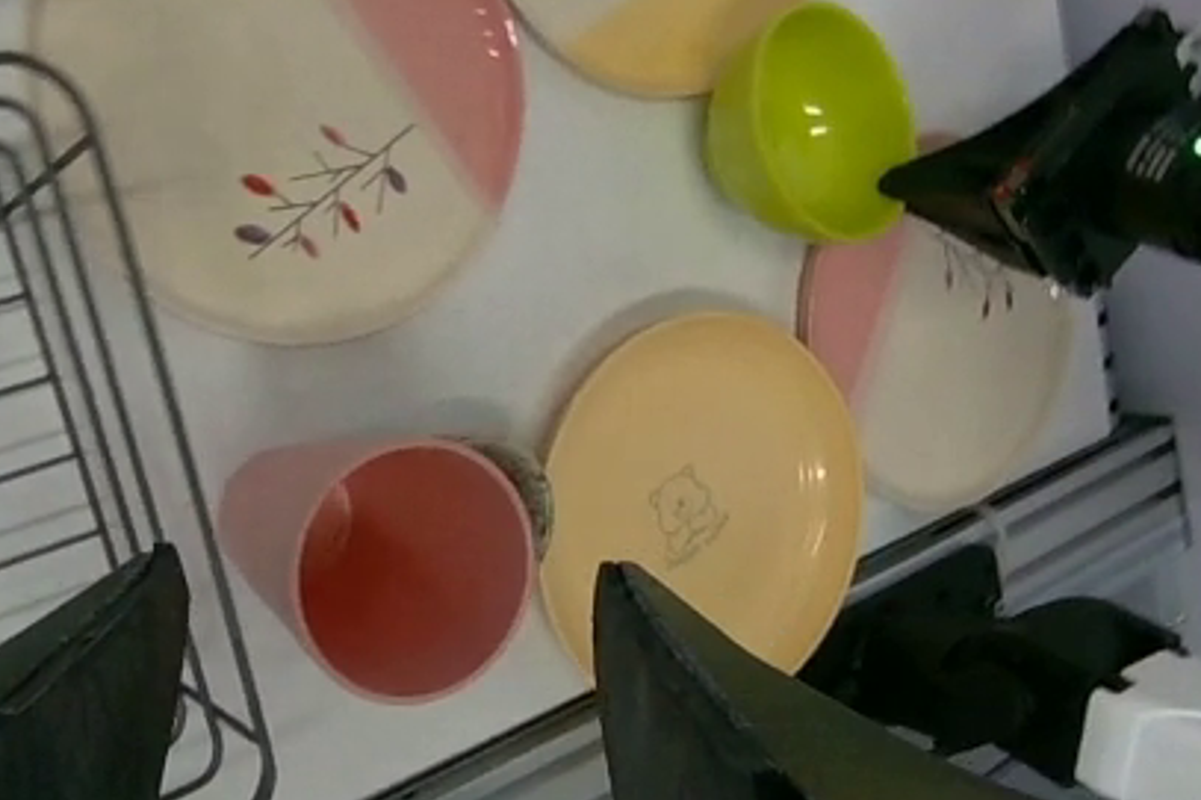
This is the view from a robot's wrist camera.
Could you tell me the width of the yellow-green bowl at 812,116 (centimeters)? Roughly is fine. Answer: I'd say 10 cm.
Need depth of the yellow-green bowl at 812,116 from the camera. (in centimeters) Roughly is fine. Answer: Its depth is about 57 cm.
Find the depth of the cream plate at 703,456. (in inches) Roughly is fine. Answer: 23 in.
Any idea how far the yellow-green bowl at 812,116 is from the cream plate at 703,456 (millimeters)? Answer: Close to 175 mm.
